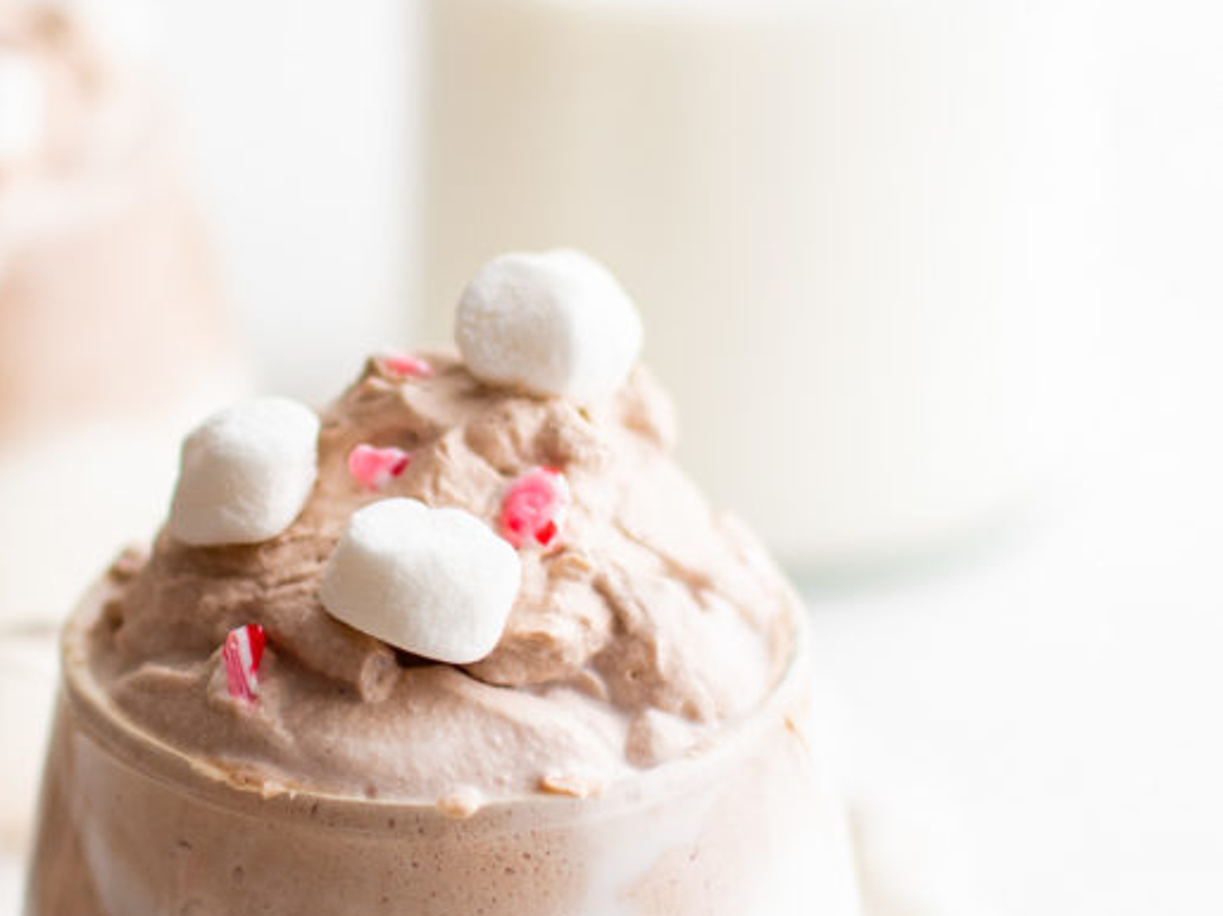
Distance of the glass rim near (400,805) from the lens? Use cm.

I'd estimate 47.3 centimetres.

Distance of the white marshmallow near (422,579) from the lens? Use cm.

I'd estimate 47.3 centimetres.

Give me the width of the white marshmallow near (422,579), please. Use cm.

Just about 1.6 centimetres.

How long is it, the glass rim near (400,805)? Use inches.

I'd say 2.8 inches.

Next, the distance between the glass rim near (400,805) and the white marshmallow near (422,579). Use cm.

Around 2.4 centimetres.

